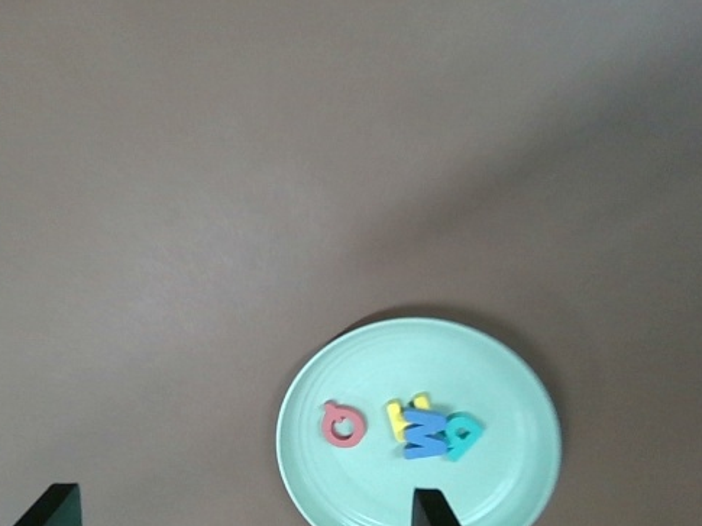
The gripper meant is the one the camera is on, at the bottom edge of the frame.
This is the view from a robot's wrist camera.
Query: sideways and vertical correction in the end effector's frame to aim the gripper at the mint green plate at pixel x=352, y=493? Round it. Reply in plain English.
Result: The alignment correction needed for the mint green plate at pixel x=352, y=493 in the gripper frame is 6 centimeters right and 11 centimeters down.
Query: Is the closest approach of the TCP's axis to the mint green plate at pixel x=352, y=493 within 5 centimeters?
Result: no
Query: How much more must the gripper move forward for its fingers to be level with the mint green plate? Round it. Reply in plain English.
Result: Depth-wise, along the approach, the mint green plate lies in front of the fingers by 27 centimeters.
